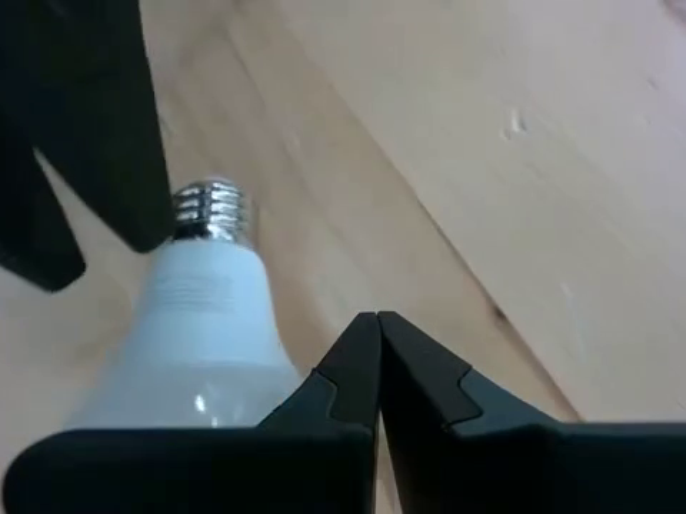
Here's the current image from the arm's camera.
**Measure how much further back the surface at x=183, y=210 is relative to the globe at x=200, y=363. Use centimeters.**
3.0 cm

**Who is nearer to the camera, the surface at x=322, y=473 or the surface at x=212, y=310?**
The surface at x=322, y=473

**Compared with the surface at x=320, y=261, is the surface at x=42, y=73 farther from the camera? (yes/no)**
No

